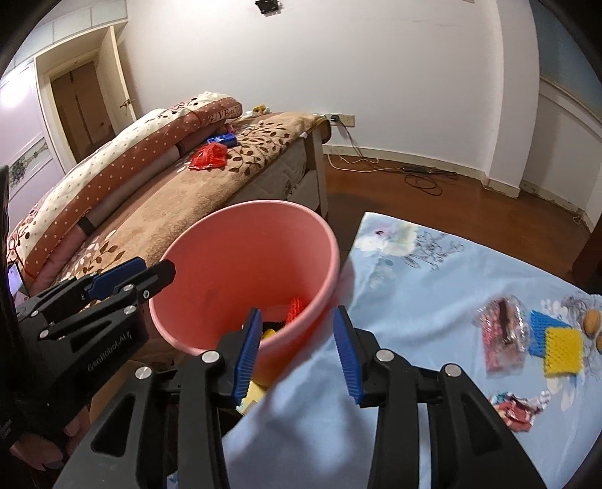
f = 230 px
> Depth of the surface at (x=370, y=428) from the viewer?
That's 14.4 cm.
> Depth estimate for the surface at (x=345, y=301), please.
Its depth is about 22.3 cm.
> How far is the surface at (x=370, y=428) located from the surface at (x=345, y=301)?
I get 12.5 cm.
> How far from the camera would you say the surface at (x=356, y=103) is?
About 129.7 cm from the camera.
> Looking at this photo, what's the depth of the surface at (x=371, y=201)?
120.1 cm.
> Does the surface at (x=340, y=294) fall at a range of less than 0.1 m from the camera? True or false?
False.
